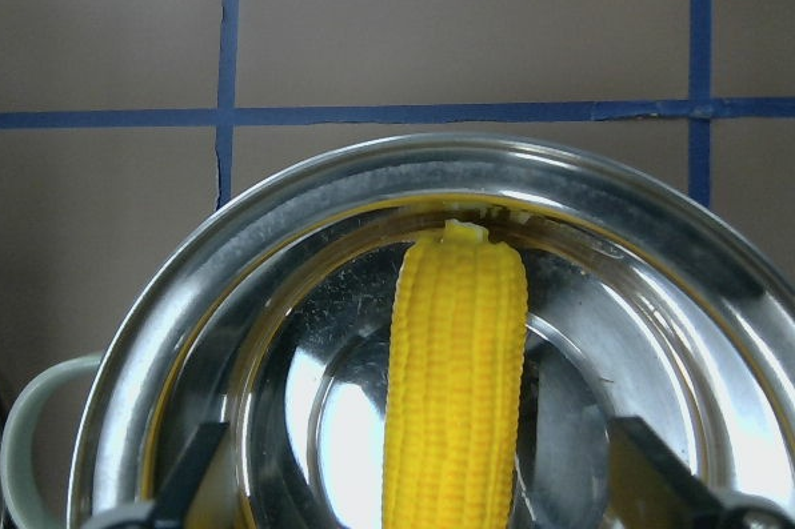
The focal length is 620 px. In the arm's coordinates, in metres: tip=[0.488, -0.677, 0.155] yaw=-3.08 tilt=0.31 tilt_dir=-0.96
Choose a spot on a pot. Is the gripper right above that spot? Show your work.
Pot: at (659, 319)
Where the gripper would land: (433, 402)
Offset right in the picture ≈ 0.083 m
Offset up in the picture ≈ 0.026 m
Picture right, in the arm's axes = (cos(yaw), sin(yaw)) = (cos(-3.08), sin(-3.08)) = (-0.998, -0.062)
Picture up, in the arm's axes = (-sin(yaw), cos(yaw)) = (0.062, -0.998)
Move = offset right × picture right + offset up × picture up = 0.083 × (-0.998, -0.062) + 0.026 × (0.062, -0.998) = (-0.081, -0.031) m
New position = tip + move = (0.488, -0.677) + (-0.081, -0.031) = (0.407, -0.708) m
Length of the move = √((-0.081)² + (-0.031)²) = 0.087 m
Lined up (within 0.02 m)? 0.087 ≥ 0.02, so no
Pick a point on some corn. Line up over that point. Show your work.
Corn: at (462, 296)
Where the gripper would land: (433, 402)
Offset right in the picture ≈ 0.012 m
Offset up in the picture ≈ 0.035 m
Picture right, in the arm's axes = (cos(yaw), sin(yaw)) = (cos(-3.08), sin(-3.08)) = (-0.998, -0.062)
Picture up, in the arm's axes = (-sin(yaw), cos(yaw)) = (0.062, -0.998)
Move = offset right × picture right + offset up × picture up = 0.012 × (-0.998, -0.062) + 0.035 × (0.062, -0.998) = (-0.010, -0.036) m
New position = tip + move = (0.488, -0.677) + (-0.010, -0.036) = (0.478, -0.713) m
Length of the move = √((-0.010)² + (-0.036)²) = 0.037 m
Lined up before moving (within 0.02 m)? 0.037 ≥ 0.02, so no
